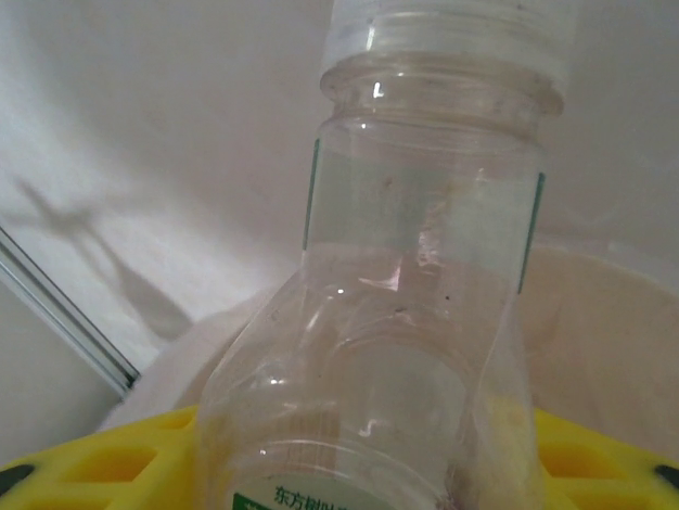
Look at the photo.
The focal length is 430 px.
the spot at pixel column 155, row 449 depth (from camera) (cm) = 6.9
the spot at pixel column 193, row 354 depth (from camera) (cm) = 23.6
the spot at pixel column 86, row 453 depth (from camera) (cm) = 6.6
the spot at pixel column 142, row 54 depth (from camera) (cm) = 28.8
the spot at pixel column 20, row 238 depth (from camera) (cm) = 59.1
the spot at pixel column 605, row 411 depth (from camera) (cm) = 24.7
